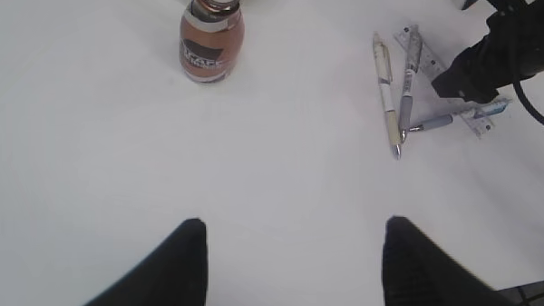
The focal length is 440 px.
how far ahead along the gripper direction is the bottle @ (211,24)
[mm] 264 mm.
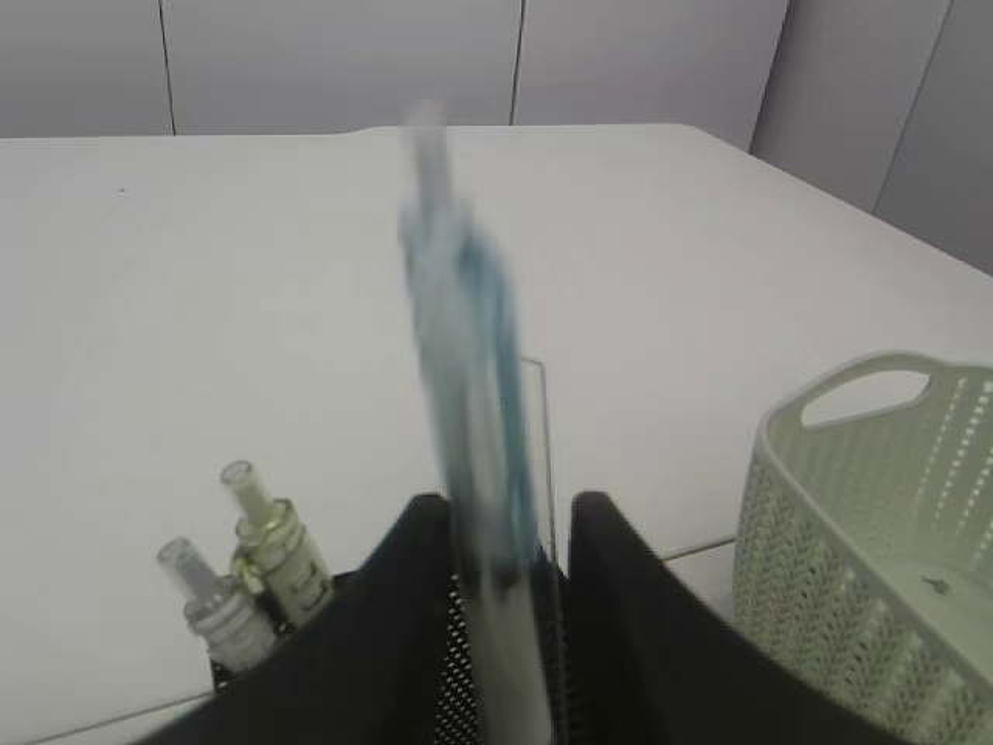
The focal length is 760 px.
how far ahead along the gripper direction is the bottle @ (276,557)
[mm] 13 mm.
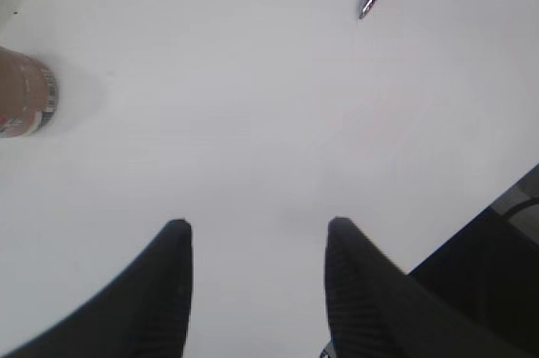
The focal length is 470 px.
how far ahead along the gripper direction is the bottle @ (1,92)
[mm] 149 mm.
